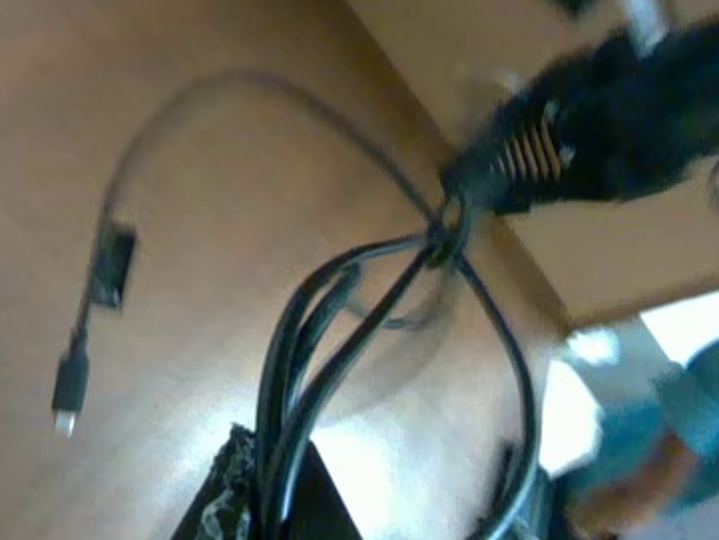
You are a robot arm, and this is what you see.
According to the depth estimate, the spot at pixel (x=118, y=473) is 405 millimetres from the camera.
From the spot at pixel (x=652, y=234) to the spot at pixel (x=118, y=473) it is 809 millimetres.
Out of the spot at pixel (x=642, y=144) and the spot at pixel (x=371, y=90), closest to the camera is the spot at pixel (x=642, y=144).
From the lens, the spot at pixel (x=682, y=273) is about 973 millimetres away.
